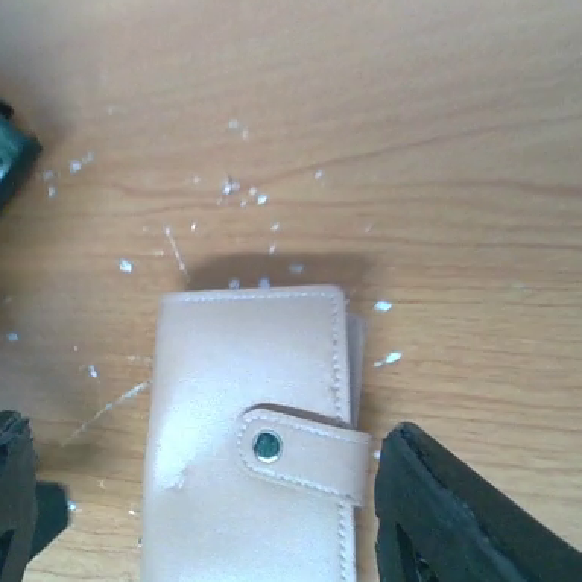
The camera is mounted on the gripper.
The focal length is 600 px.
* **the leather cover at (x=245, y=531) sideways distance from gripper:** 1.1 centimeters right
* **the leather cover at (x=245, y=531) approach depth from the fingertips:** 5.7 centimeters
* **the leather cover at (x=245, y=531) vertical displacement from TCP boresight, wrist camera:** 10.0 centimeters down
